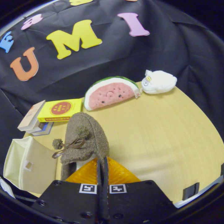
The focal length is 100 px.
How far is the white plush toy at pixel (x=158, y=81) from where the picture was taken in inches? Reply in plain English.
Depth: 18.4 inches.
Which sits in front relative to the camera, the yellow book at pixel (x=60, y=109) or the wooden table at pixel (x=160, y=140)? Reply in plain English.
The wooden table is the nearer one.
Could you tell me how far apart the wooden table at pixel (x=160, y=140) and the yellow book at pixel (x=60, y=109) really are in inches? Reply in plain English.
21.3 inches
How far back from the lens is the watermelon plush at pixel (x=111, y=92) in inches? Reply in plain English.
I'd estimate 19.8 inches.
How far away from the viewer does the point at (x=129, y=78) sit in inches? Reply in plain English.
30.6 inches or so.
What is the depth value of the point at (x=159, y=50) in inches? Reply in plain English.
About 23.8 inches.
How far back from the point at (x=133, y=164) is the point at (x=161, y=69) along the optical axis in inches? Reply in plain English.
Roughly 17.8 inches.
